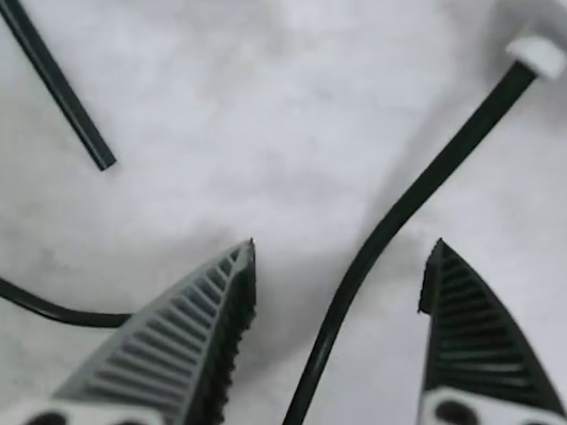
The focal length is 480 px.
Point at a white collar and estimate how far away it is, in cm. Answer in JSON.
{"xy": [536, 54], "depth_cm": 10.0}
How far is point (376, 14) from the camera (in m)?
0.109
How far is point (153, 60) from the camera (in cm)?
11.7
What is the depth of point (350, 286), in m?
0.129
